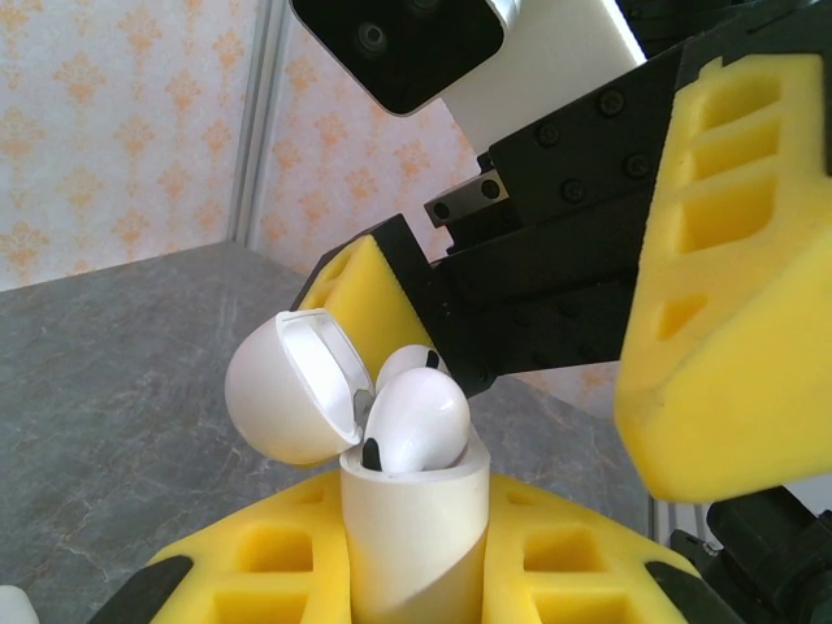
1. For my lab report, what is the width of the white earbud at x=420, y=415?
0.6 inches
